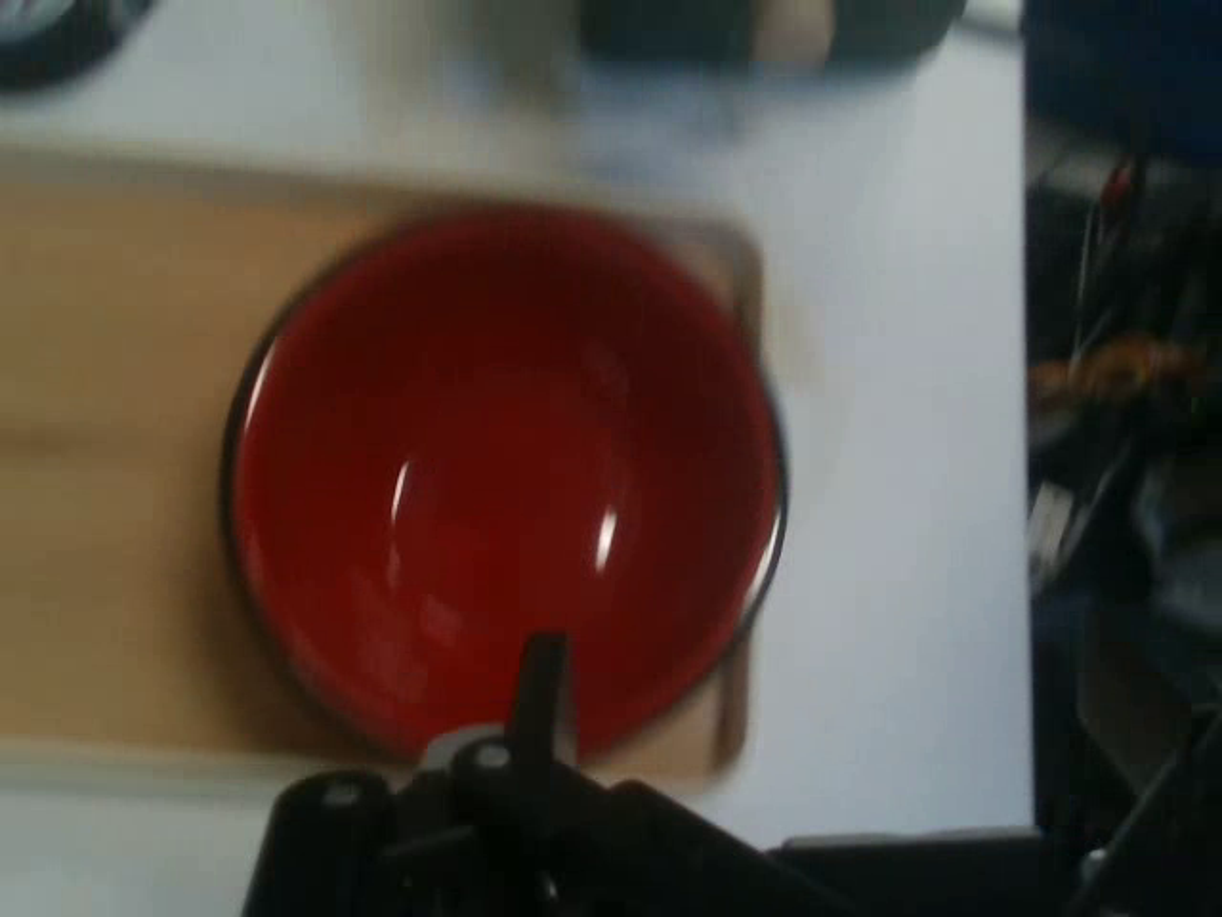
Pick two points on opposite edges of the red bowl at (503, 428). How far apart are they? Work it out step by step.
Physical span ≈ 16.0 cm
Edge pixels: (224, 484), (781, 478)
Span in pixels = sqrt((781 - 224)^2 + (484 - 478)^2) = 557 px
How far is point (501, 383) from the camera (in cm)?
37.5
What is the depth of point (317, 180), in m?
0.403
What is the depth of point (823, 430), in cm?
40.0
